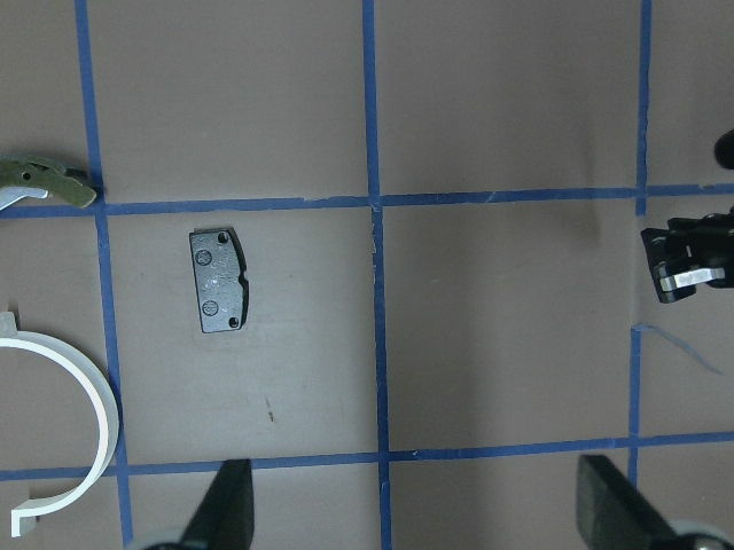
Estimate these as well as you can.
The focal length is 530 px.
- Tell me the distance from the viewpoint to the point at column 522, row 453. In inches, please. No need to be exact.
- The camera is 20 inches from the point at column 522, row 453.
- Guess how far the point at column 499, row 213 is from the lens. In inches, please. No need to be exact.
- It's roughly 19 inches from the lens.
- Depth of the point at column 232, row 337 from the viewer? In inches, please. No need to be exact.
- The point at column 232, row 337 sits about 19 inches away.
- Distance of the point at column 462, row 217 from camera < 39 inches?
- yes
